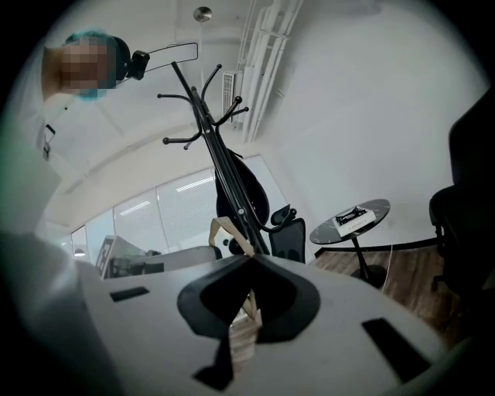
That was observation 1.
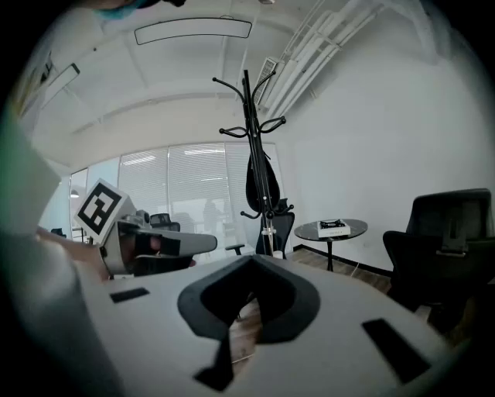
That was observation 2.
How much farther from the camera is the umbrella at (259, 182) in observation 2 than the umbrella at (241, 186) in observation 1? 0.15 m.
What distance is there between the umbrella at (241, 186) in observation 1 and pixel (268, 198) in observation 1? 1.88 m.
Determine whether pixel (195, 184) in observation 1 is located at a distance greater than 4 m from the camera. Nope.
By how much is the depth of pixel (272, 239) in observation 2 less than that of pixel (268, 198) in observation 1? 1.71 m.
